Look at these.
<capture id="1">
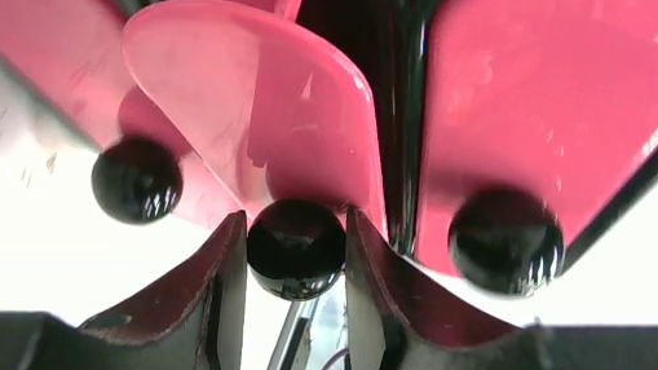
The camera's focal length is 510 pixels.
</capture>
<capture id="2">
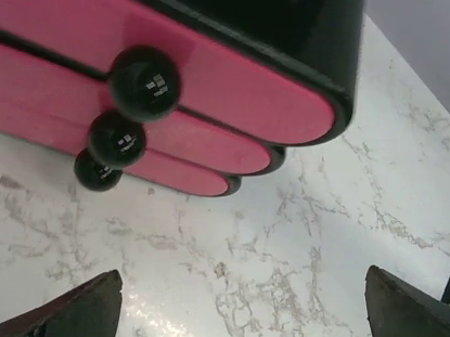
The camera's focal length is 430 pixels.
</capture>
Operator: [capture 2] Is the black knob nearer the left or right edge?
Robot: left
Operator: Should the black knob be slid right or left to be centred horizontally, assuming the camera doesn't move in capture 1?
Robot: right
